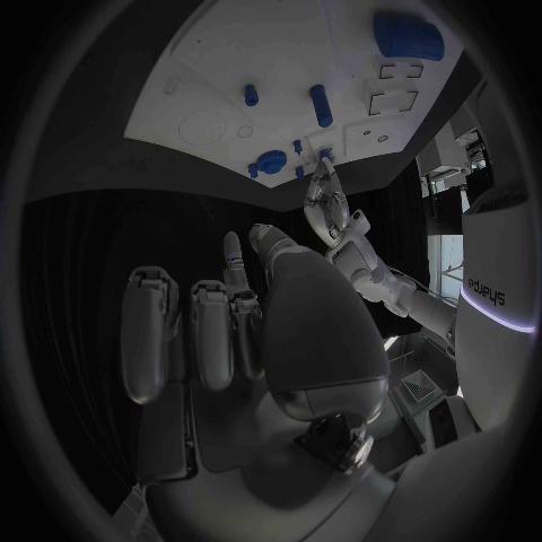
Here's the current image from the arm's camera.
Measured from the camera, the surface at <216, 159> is 24 cm away.
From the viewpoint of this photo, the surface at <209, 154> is 21 cm away.
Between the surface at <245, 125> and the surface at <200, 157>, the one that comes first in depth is the surface at <245, 125>.
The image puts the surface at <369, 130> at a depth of 19 cm.
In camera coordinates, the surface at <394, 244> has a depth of 114 cm.
